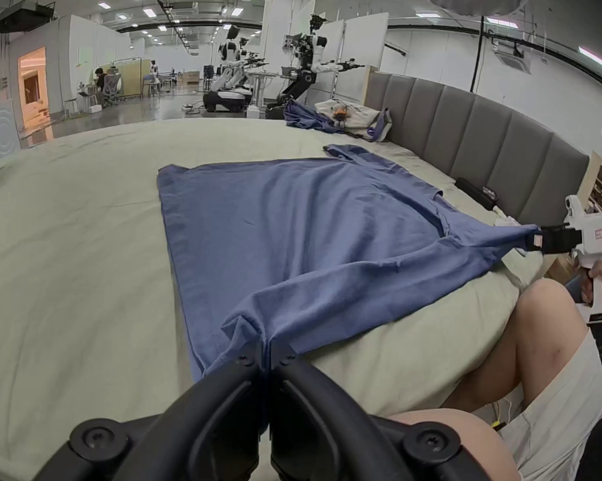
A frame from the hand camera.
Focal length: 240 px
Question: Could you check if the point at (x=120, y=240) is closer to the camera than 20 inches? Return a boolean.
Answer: True

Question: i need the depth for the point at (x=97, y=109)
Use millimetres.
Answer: About 3589 millimetres.

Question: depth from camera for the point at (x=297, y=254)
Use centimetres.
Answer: About 27.4 centimetres.

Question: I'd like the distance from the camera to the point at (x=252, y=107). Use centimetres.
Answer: About 320.8 centimetres.

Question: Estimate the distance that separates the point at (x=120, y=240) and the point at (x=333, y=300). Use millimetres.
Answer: About 261 millimetres.

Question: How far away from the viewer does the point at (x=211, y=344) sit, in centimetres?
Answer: About 16.8 centimetres.

